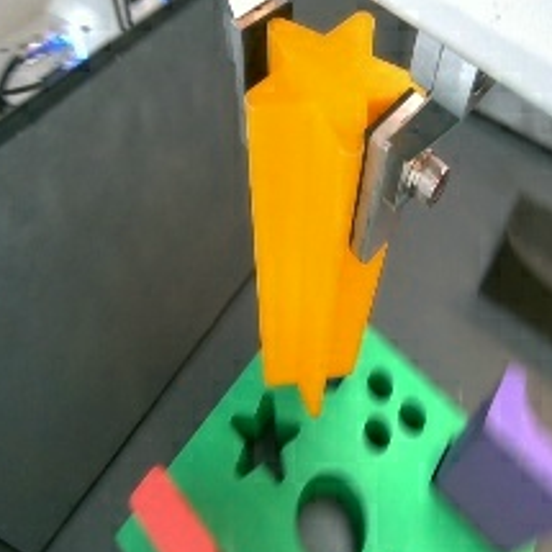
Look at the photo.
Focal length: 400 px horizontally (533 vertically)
Prompt: What distance separates the point at (247, 57) from the camera? Answer in metres. Digits only.
Response: 0.132

Prompt: How far is the point at (535, 263) from where the picture was taken? Answer in metres. Digits only.
Response: 0.450

Prompt: Can you tell me which is farther away, the point at (265, 304) or the point at (204, 396)?
Response: point at (204, 396)

Prompt: From the viewpoint of this shot, is the point at (545, 481) under 0.1 m away? (yes/no)
Response: No

